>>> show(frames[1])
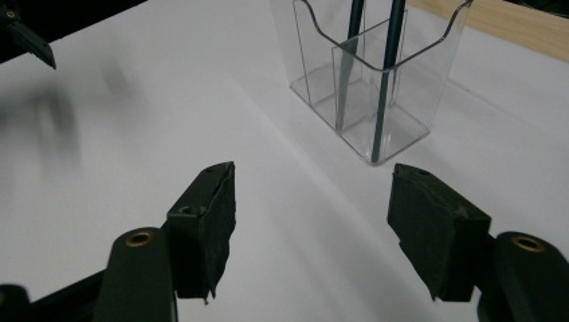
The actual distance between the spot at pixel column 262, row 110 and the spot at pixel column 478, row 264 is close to 23 cm.
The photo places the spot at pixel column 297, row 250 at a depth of 19 cm.
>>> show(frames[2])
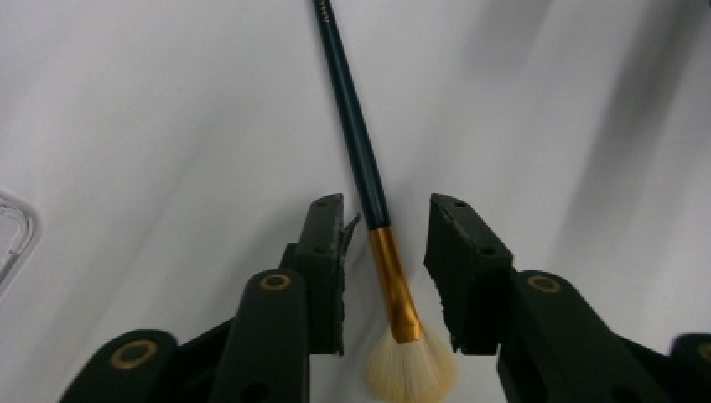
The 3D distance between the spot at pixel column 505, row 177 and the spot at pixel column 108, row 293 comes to 13 cm.
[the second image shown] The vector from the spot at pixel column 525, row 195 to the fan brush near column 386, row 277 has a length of 6 cm.
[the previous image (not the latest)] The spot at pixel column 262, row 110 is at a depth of 28 cm.
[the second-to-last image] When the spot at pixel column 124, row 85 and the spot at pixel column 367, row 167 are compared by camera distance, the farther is the spot at pixel column 124, row 85.
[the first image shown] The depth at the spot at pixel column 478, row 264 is 7 cm.
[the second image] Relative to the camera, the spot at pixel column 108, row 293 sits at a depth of 11 cm.
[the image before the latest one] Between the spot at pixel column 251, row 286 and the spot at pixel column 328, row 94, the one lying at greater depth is the spot at pixel column 328, row 94.
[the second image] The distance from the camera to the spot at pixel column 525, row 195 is 13 cm.
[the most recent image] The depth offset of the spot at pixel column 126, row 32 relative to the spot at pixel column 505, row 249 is 5 cm.
